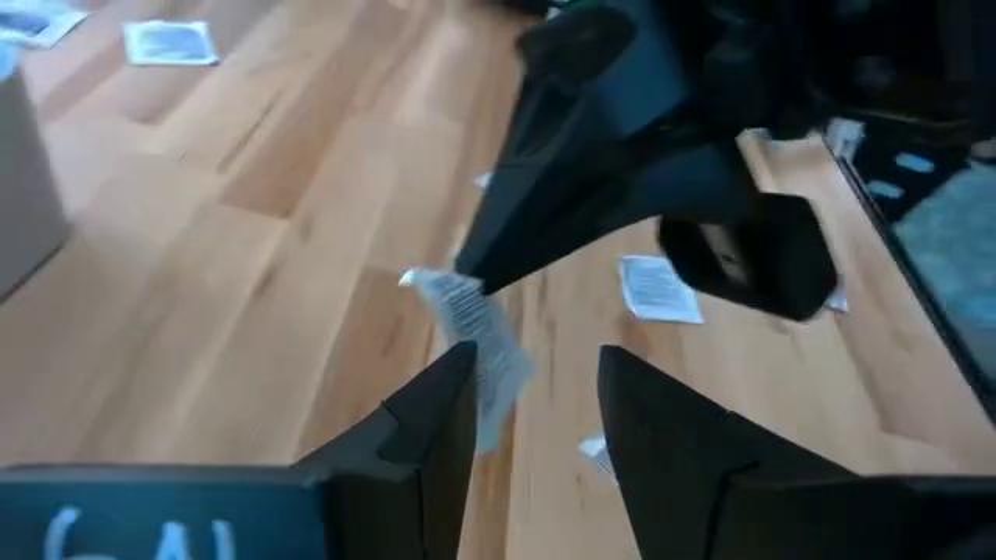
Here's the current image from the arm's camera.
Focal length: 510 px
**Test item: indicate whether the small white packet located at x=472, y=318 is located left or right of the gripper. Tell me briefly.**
Left, as far as I can tell.

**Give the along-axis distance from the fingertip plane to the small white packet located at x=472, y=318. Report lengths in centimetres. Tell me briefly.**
The small white packet located at x=472, y=318: 2.6 centimeters.

